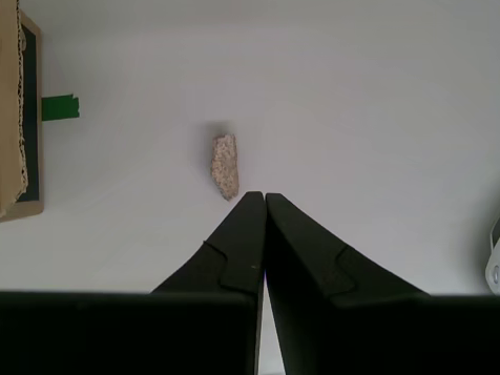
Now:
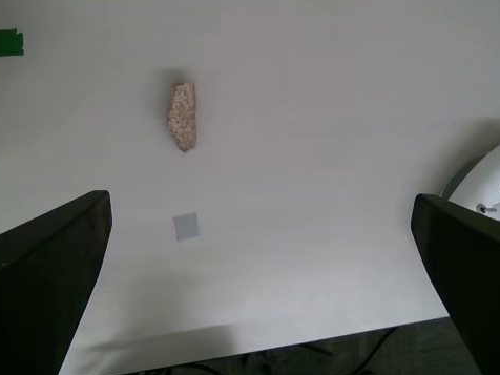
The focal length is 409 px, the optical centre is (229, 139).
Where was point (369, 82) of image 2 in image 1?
[405, 124]
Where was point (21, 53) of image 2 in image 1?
[77, 115]
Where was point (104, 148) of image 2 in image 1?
[155, 201]
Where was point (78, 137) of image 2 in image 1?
[131, 191]
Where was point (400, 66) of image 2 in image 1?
[436, 107]
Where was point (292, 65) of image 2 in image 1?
[328, 113]
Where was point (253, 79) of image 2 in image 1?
[291, 128]
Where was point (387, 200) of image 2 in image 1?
[434, 241]
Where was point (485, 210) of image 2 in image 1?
out of view
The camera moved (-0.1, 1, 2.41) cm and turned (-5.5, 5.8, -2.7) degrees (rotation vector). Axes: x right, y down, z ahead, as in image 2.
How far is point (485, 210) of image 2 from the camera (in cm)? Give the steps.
Match in image 1: out of view, so can't triangulate
Estimated depth ~ 42.7 cm
